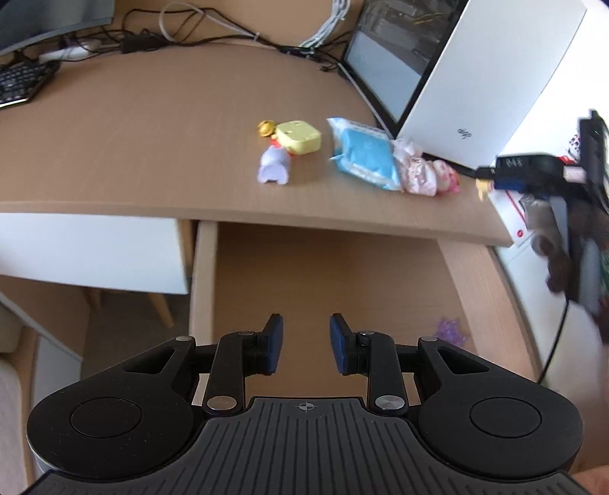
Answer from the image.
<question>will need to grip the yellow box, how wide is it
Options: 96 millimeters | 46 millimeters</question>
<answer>46 millimeters</answer>
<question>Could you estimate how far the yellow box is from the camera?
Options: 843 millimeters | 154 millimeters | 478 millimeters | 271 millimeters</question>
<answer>271 millimeters</answer>
